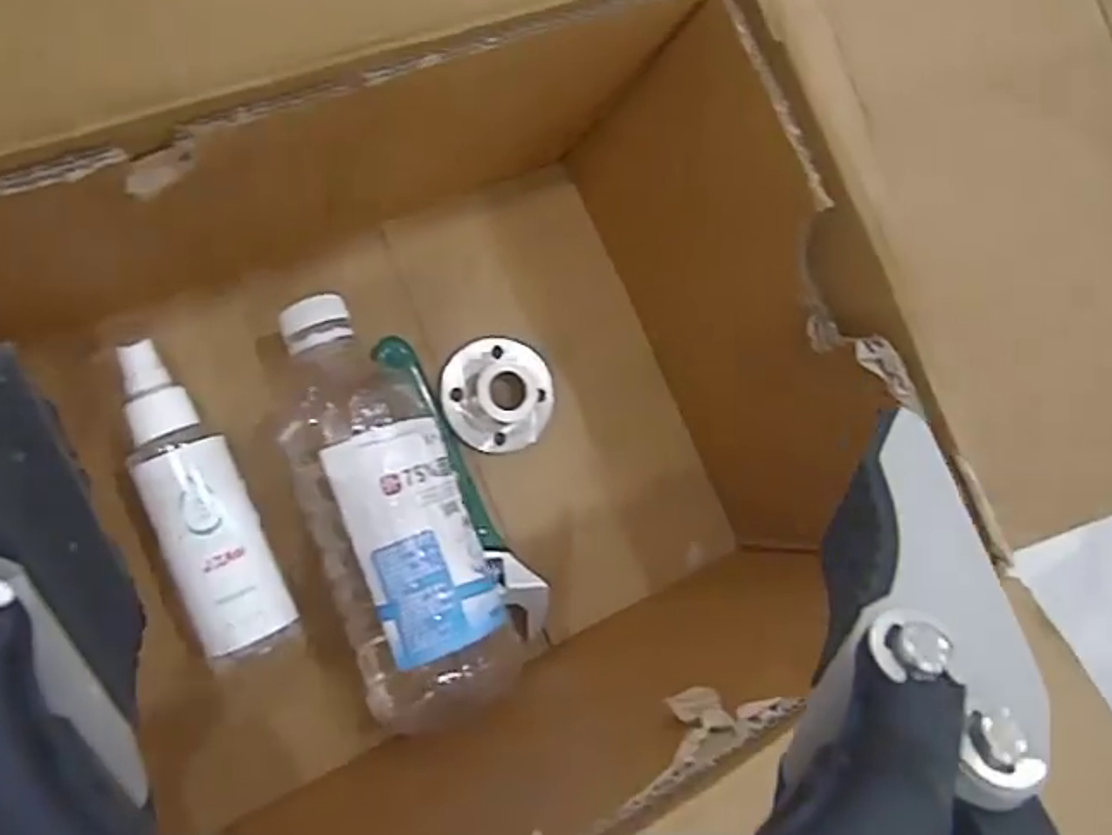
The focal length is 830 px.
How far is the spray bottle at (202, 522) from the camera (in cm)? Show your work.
Real span ~ 13.9 cm
Endpoints: (126, 341), (259, 656)
Apparent span = sqrt((259 - 126)**2 + (656 - 341)**2) = 342 px
Depth = focal length * real span / apparent span = 830 * 13.9 / 342 = 33.7 cm
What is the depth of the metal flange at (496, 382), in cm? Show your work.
Real span ~ 5.7 cm
Endpoints: (493, 336), (501, 455)
Apparent span = sqrt((501 - 493)**2 + (455 - 336)**2) = 119 px
Depth = focal length * real span / apparent span = 830 * 5.7 / 119 = 39.8 cm
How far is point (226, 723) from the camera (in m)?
0.35
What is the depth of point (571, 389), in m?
0.42
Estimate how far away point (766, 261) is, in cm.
33.2
